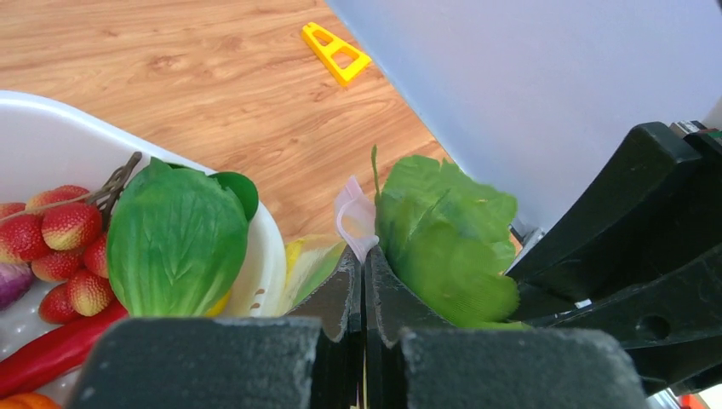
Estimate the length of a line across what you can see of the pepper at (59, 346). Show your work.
Actual size ≈ 3.6 cm
Edge pixels: (51, 330), (71, 370)
Apparent size = sqrt((71 - 51)^2 + (370 - 330)^2) = 45 px
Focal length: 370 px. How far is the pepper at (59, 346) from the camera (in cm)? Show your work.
Distance = focal length * actual size / apparent size = 370 * 3.6 / 45 = 29.6 cm
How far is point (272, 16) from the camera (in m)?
0.65
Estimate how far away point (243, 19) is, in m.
0.61
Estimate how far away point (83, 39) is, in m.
0.47
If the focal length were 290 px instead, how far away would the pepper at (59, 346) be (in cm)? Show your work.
Distance = focal length * actual size / apparent size = 290 * 3.6 / 45 = 23.2 cm
